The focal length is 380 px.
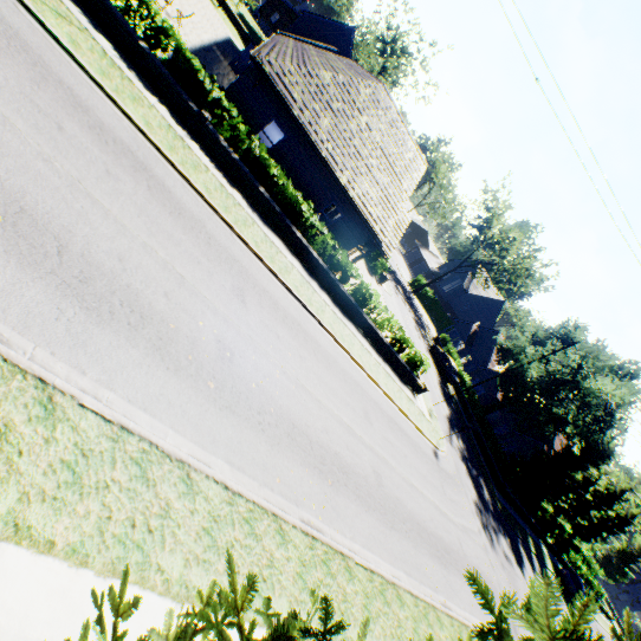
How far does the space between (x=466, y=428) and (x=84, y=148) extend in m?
23.8

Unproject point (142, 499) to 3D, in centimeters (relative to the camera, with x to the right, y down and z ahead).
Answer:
(-275, 275, 585)

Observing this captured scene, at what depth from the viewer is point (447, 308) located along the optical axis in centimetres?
6626

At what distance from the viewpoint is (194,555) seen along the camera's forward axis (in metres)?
6.19

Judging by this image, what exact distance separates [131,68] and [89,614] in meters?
15.3

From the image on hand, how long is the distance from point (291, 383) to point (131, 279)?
576cm

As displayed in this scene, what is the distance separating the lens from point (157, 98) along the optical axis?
1326cm

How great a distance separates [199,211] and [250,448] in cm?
771

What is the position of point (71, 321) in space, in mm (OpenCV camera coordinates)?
(-4263, 1, 6301)

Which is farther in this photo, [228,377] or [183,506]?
[228,377]

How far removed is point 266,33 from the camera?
221ft

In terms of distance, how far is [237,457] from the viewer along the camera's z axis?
8261mm

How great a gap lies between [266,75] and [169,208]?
30.3 ft

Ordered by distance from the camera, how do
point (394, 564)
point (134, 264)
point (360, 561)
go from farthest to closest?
1. point (394, 564)
2. point (360, 561)
3. point (134, 264)

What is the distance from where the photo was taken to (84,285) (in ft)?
22.5

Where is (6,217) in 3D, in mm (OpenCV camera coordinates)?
(-5323, -1759, 6116)

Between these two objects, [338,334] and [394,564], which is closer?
[394,564]

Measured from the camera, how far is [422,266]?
248 feet

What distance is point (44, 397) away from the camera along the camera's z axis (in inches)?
207

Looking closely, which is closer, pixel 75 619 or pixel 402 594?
pixel 75 619

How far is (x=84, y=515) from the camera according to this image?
505 centimetres

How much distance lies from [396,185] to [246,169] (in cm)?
997

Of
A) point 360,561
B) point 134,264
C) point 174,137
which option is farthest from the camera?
point 174,137
